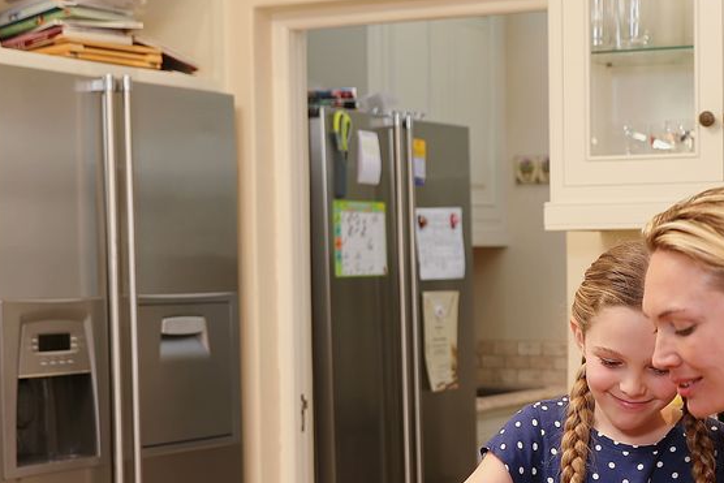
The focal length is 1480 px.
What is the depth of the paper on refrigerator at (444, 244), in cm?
490.2
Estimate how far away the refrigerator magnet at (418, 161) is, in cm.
476.6
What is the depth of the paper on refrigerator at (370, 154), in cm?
452.0
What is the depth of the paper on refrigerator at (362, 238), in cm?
448.8
